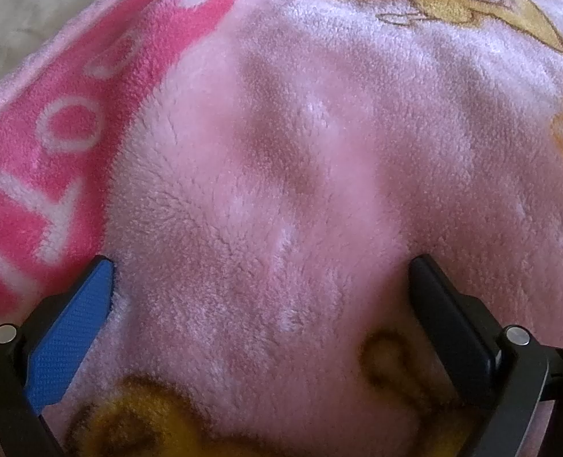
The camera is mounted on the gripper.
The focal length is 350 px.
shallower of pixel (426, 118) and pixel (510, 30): pixel (426, 118)
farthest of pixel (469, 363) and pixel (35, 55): pixel (35, 55)
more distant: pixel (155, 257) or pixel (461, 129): pixel (461, 129)
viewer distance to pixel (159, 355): 8.5 cm
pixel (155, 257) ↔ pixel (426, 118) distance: 10.4 cm
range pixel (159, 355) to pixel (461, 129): 12.4 cm
